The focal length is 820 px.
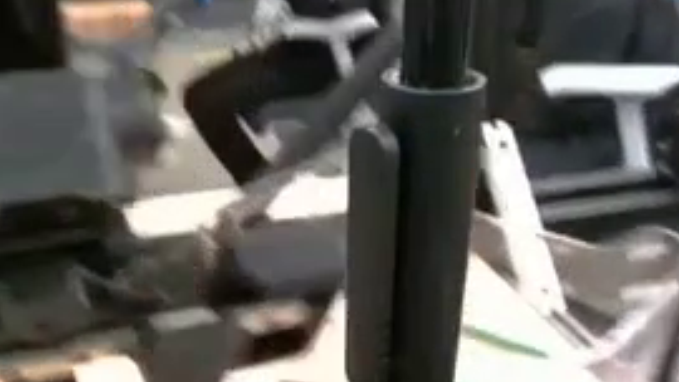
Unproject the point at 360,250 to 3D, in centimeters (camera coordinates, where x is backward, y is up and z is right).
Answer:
(-8.8, -0.7, 0.2)

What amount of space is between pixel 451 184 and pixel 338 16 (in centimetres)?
190.8

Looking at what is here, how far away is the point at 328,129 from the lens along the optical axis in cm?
62.1

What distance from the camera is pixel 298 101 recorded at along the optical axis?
2110mm

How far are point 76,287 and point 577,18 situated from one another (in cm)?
146.2

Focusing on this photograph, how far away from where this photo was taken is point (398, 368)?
90mm

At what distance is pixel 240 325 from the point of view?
235 millimetres

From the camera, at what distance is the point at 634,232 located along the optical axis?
730 millimetres

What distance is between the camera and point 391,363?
9.0cm

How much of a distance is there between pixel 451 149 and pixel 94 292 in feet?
0.565

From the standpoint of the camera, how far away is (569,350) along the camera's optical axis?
54.4 centimetres

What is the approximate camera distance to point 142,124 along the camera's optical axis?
0.202 m

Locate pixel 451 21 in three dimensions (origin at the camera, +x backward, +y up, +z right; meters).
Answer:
(-0.080, 0.016, 0.011)

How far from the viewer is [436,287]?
0.284ft

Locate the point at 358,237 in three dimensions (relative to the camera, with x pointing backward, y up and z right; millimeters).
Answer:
(-88, -5, 2)
